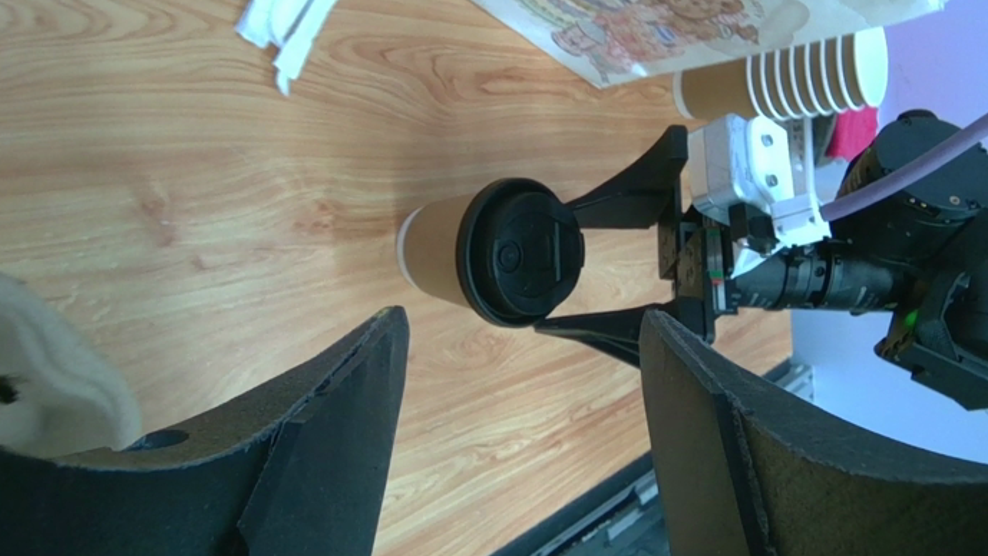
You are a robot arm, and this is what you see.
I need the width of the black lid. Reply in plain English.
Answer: The true width of the black lid is 81 millimeters.
